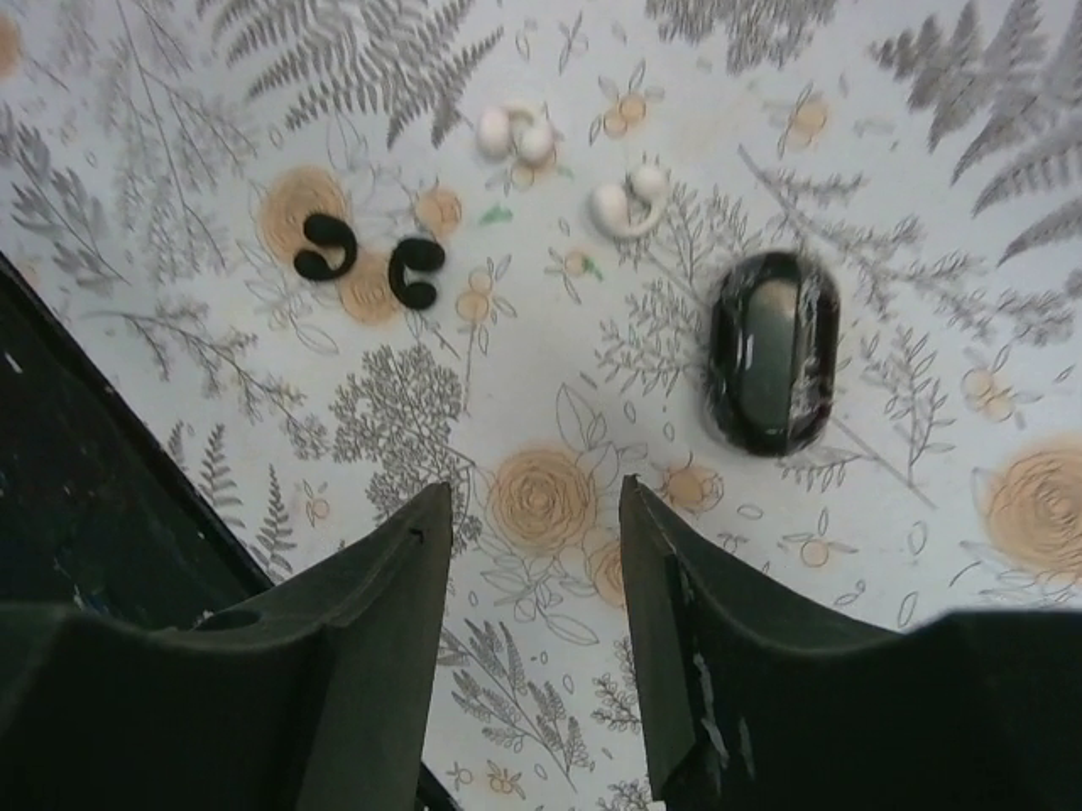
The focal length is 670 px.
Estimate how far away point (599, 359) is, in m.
0.242
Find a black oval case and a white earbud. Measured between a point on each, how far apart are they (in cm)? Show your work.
Black oval case: at (775, 320), depth ≈ 20.5 cm
White earbud: at (611, 206), depth ≈ 23.2 cm
Gap across the image ≈ 6.5 cm
Depth gap = 23.2 - 20.5 = 2.7 cm
Straight-line distance = √(gap across the image² + depth gap²) = √(6.5² + 2.7²) = 7.0 cm
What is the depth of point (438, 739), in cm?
26.0
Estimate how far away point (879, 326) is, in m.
0.222
